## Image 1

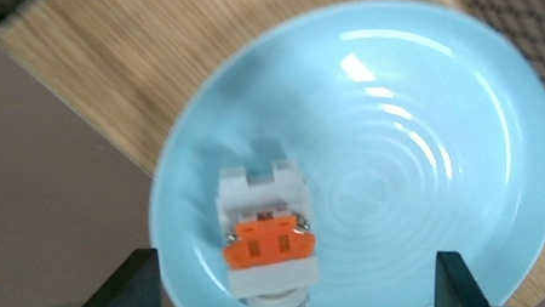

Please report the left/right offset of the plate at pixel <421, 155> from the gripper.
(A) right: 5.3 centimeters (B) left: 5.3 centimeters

A

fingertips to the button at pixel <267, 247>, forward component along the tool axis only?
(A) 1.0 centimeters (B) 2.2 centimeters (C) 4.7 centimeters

A

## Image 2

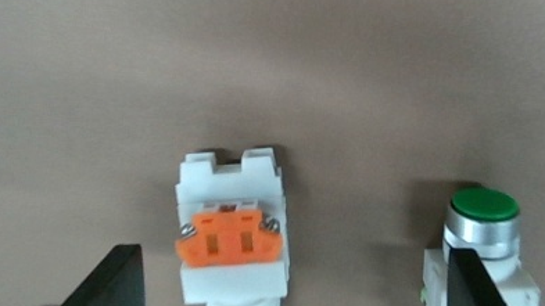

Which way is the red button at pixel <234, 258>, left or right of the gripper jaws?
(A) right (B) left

B

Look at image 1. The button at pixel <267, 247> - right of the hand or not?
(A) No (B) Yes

A

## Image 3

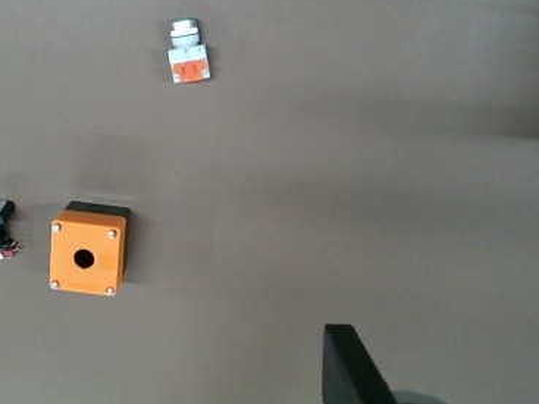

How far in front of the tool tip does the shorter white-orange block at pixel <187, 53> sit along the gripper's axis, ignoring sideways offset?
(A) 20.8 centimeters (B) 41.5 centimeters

B

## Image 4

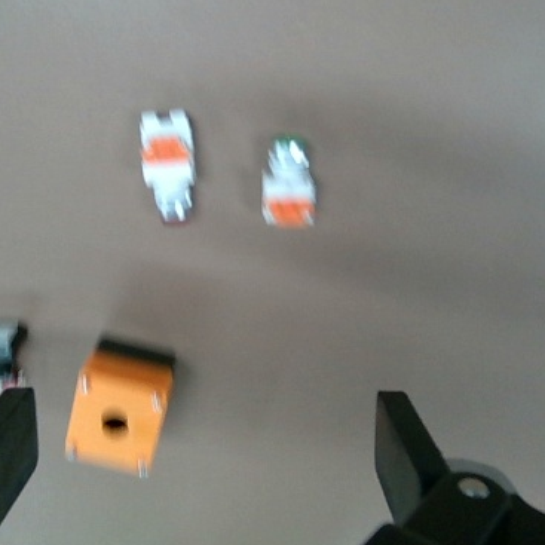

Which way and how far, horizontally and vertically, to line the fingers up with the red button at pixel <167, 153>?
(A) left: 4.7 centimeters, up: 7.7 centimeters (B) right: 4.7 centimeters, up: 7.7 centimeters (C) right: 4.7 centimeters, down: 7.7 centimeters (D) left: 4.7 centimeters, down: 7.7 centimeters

A

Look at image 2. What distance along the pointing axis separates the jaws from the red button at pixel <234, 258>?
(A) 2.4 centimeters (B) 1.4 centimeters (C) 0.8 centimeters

A

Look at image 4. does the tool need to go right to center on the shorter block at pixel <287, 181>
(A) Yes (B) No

A

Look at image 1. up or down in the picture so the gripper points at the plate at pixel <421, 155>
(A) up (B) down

A

